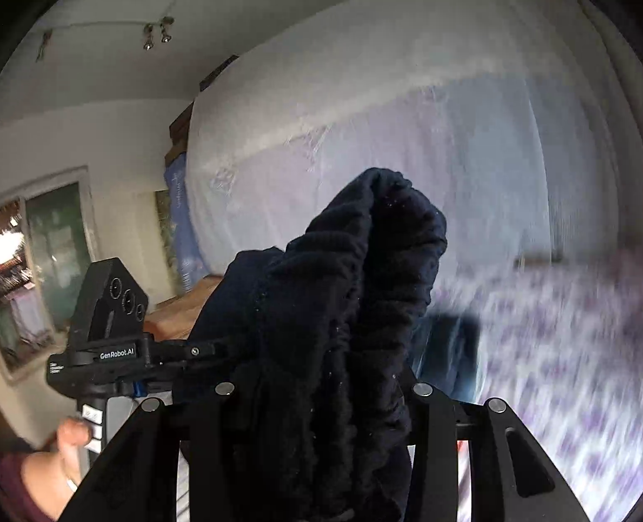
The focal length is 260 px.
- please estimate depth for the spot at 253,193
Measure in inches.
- Close to 39.5 inches.
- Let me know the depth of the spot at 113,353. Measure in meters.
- Looks like 0.107 meters.
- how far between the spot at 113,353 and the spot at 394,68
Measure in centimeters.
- Roughly 89.1 centimeters.
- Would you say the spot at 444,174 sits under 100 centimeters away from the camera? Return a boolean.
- True
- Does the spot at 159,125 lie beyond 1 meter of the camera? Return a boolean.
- True
